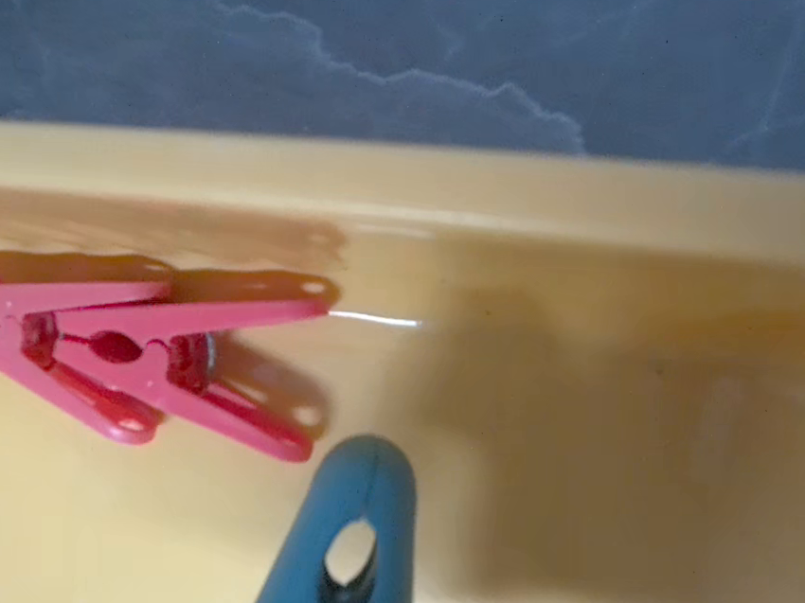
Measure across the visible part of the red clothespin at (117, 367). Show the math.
Physical size ≈ 2.8 cm
Edges: (110, 437), (127, 282)
Apparent size = √((127 − 110)² + (437 − 282)²) = 156 px
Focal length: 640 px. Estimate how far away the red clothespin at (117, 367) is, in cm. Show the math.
Depth = focal length × physical size / apparent size = 640 × 2.8 / 156 = 11.5 cm
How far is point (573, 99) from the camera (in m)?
0.109
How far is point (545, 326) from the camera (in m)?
0.110
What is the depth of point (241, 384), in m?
0.127
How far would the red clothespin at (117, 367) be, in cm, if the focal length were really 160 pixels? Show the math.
Depth = focal length × physical size / apparent size = 160 × 2.8 / 156 = 2.9 cm
